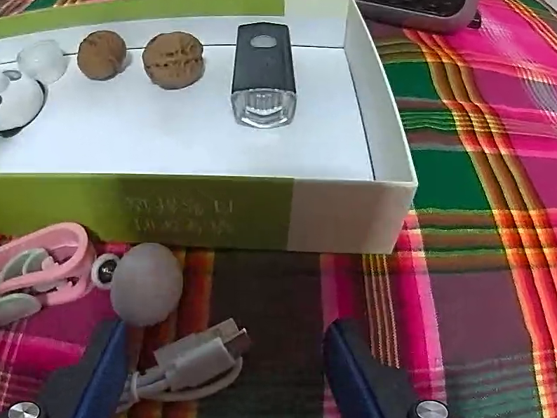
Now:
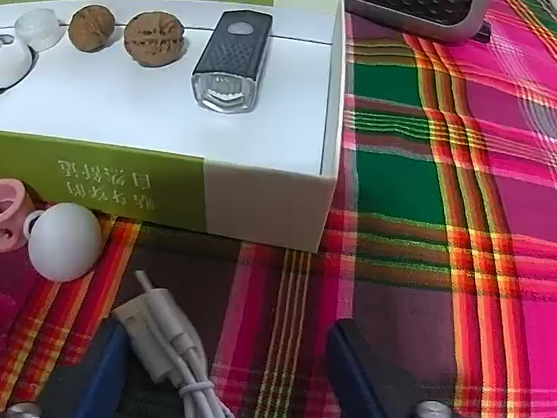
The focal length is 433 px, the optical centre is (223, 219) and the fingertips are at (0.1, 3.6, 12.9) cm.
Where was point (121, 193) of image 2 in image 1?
[197, 222]
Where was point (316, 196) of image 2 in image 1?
[393, 201]
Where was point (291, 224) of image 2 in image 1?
[369, 230]
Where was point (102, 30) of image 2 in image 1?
[115, 56]
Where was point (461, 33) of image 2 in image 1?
[458, 22]
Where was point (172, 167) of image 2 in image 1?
[248, 190]
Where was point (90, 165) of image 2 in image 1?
[164, 198]
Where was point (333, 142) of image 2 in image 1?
[396, 145]
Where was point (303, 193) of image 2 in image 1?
[380, 200]
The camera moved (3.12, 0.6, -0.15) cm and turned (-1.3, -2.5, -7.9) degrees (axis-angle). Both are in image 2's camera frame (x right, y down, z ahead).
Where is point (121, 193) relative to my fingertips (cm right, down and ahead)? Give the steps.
Match in image 1: (197, 222)
Lens distortion: small
Corrected for the turn = (197, 222) rotated by (1.3, 2.5, 7.9) degrees = (216, 210)
Disparity in x = 216 - 121 = 95 px
Pixels from centre = 216 - 223 = -7 px
Depth = (focal length * move right - pixels from centre * move ahead) / disparity = (433 * 3.12 - (-7) * (-0.15)) / 95 = (1350.96 - 1.05) / 95 = 1349.91 / 95 = 14.2 cm
Right of the camera = (x - centre x) * depth / focal length = (121 - 223) * 14.2 / 433 = -3.3 cm
Down from the camera = (y - centre y) * depth / focal length = (193 - 219) * 14.2 / 433 = -0.9 cm
Offset = (right, down, depth) - fingertips = (-3.3, -0.9, 14.2) - (0.1, 3.6, 12.9) = (-3.4, -4.5, 1.3) cm
Would the fingertips close on that exact spot? no
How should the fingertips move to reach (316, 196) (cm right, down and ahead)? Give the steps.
Match in image 1: (393, 201)
Lens distortion: too large to triangulate
Depth by eye ≈ 12.0 cm
Right of the camera = (x - centre x) * depth / focal length = (316 - 223) * 12.0 / 433 = 2.6 cm
Down from the camera = (y - centre y) * depth / focal length = (196 - 219) * 12.0 / 433 = -0.6 cm
Offset = (right, down, depth) - fingertips = (2.6, -0.6, 12.0) - (0.1, 3.6, 12.9) = (2.5, -4.2, -0.9) cm
Would the fingertips close on that exact spot? no
